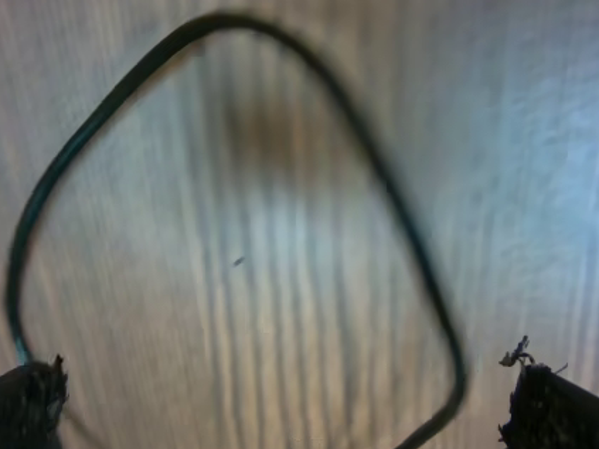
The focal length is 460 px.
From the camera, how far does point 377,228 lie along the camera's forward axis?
17.3 centimetres

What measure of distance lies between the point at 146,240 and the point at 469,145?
0.124 m

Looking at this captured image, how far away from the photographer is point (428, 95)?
0.155 m

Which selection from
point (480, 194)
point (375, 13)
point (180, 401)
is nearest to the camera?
point (375, 13)

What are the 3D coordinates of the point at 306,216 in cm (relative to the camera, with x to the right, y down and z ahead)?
(0.3, -0.3, 17.1)

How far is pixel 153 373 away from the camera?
0.198 metres

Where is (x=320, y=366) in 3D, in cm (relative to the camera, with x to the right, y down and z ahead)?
(0.9, 6.0, 19.5)

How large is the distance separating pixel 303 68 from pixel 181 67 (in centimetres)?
4.1

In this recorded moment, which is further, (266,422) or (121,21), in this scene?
(266,422)

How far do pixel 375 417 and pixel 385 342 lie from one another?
40mm

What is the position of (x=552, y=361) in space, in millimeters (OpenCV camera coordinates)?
(106, 58, 194)

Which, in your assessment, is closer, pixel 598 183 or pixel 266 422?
pixel 598 183

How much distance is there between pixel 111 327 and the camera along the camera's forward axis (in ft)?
0.622

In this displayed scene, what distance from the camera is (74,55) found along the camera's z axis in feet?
0.497

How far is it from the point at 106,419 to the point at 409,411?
0.448 ft

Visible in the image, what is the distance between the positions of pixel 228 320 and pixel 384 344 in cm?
6.5

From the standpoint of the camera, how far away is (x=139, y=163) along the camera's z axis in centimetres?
16.4

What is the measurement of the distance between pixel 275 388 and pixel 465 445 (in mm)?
92

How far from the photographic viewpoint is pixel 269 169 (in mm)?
165

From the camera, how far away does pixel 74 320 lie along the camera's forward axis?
0.618 feet

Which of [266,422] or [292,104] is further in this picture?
[266,422]

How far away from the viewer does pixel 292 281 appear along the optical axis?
18.1 centimetres

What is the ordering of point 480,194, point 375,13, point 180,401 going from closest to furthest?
point 375,13, point 480,194, point 180,401
